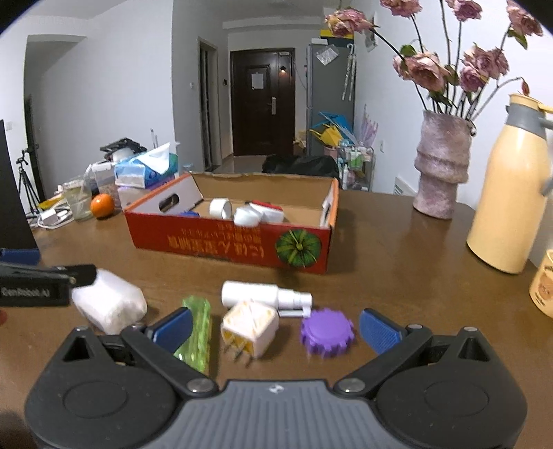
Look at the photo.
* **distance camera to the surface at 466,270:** 34 centimetres.
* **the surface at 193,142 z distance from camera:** 303 centimetres.
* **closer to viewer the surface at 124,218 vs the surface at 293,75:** The surface at 124,218.
